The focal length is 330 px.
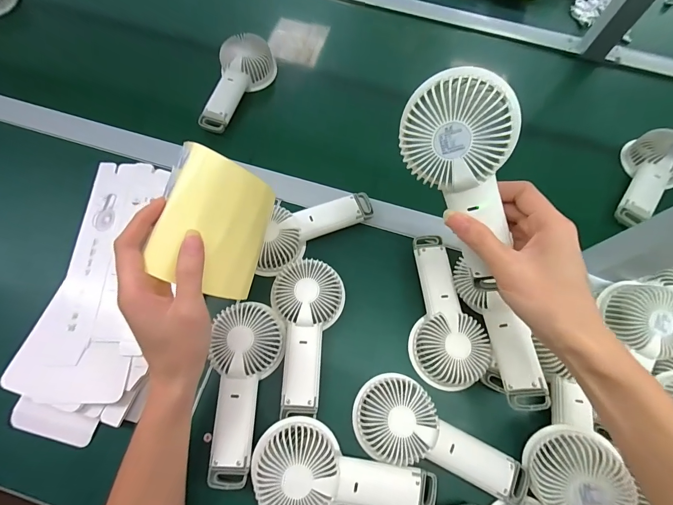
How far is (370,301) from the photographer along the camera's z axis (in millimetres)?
427

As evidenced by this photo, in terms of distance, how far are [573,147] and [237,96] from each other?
59.1cm

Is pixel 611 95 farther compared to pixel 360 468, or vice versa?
pixel 611 95

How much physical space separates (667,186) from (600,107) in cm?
19.4

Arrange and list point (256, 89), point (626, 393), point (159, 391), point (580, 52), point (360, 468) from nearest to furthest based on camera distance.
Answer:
point (626, 393), point (159, 391), point (360, 468), point (256, 89), point (580, 52)

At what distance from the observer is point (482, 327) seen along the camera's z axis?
38.2 cm

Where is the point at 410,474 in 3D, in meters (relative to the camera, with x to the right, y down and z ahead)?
(0.074, 0.223, 0.334)

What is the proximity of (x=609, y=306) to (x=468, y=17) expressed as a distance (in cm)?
56.6

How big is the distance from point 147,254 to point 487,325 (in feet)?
1.154

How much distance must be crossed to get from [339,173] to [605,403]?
0.388 meters

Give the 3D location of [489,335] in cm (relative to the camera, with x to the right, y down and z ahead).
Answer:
(17.3, 9.4, 37.8)

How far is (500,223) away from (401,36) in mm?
828

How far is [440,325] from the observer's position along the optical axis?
38.1 centimetres

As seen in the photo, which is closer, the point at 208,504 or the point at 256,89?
the point at 208,504

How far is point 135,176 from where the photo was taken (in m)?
0.441

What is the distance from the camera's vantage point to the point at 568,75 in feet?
2.044

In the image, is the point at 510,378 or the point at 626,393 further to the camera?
the point at 510,378

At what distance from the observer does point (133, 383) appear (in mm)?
358

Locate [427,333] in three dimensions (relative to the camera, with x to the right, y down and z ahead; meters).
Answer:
(0.104, 0.093, 0.382)

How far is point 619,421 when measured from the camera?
237 mm

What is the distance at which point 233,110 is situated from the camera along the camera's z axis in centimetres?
50.8

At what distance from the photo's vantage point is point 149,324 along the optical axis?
0.262 m

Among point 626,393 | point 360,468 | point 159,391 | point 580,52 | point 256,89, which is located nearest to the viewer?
point 626,393
